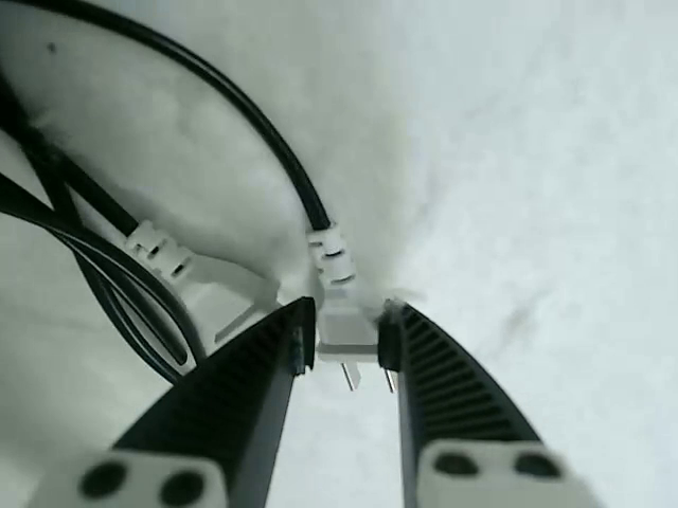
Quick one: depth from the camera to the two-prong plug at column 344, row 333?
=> 13.0 cm
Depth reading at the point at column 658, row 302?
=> 13.0 cm
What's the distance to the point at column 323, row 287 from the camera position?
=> 13.5 cm
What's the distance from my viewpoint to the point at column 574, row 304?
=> 13.3 cm
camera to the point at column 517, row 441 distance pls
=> 8.2 cm
